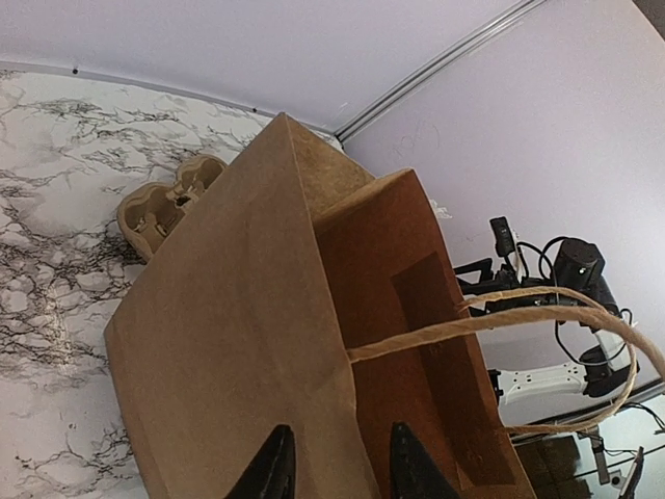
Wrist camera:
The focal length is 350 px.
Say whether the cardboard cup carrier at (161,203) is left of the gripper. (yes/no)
Yes.
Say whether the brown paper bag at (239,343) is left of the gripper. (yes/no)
Yes.
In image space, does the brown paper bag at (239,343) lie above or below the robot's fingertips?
Above.
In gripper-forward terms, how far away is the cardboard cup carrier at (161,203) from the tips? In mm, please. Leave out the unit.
326
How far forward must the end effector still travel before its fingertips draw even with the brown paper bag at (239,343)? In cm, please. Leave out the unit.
4.6
